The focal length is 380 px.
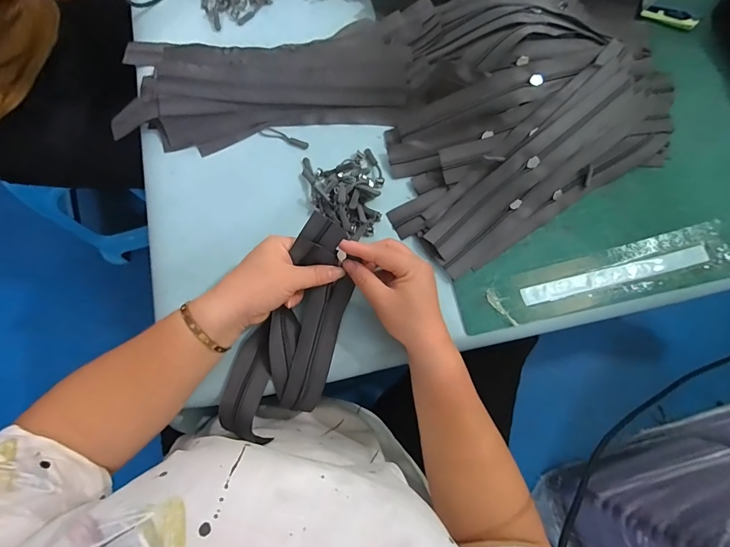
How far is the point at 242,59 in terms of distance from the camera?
1.488 feet

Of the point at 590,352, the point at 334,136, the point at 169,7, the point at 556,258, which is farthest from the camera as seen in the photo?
the point at 590,352

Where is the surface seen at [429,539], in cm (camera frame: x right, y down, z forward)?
(4.2, 17.4, 24.9)

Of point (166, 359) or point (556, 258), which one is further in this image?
point (556, 258)

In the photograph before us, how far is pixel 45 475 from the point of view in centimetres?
27.8

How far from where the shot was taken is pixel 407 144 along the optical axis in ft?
1.496

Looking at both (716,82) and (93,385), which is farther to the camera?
(716,82)

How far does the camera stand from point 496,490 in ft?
1.118

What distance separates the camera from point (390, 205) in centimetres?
45.0

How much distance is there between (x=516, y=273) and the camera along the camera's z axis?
1.387 feet

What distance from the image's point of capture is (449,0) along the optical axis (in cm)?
46.3

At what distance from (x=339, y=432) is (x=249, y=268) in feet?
0.778

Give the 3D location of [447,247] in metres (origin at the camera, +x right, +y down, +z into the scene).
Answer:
(0.092, -0.029, 0.424)

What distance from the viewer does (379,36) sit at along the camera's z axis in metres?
0.462

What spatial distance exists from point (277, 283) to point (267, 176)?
6.53 inches

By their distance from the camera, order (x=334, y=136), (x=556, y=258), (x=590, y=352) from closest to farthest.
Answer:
(x=556, y=258)
(x=334, y=136)
(x=590, y=352)

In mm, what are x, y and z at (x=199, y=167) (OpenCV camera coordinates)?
(-201, -128, 460)

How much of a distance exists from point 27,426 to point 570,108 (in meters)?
0.597

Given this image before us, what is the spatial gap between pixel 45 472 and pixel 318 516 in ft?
0.687

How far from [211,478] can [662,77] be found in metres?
0.625

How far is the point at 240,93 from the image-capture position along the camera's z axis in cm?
46.3

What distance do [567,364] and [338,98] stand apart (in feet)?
3.661

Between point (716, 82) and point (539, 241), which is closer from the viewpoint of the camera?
point (539, 241)
